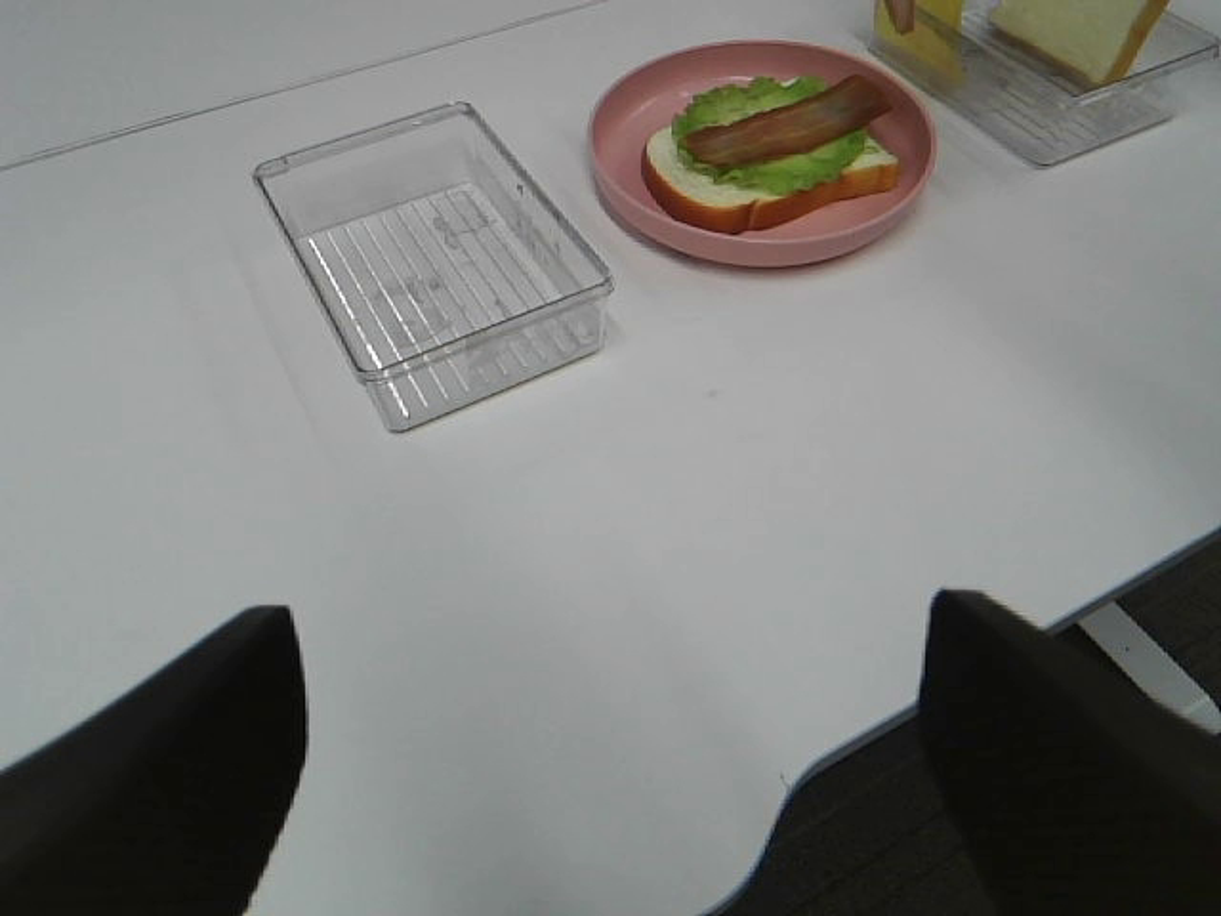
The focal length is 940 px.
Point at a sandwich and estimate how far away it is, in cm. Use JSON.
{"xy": [765, 151], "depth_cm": 55.3}
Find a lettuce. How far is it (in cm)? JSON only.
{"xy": [727, 104], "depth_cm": 59.9}
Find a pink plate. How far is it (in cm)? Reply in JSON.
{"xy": [641, 104], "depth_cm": 62.6}
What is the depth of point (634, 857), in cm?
33.5
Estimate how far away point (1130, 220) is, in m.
0.56
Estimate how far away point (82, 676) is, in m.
0.39
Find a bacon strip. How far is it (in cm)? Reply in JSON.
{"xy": [821, 119], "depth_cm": 56.2}
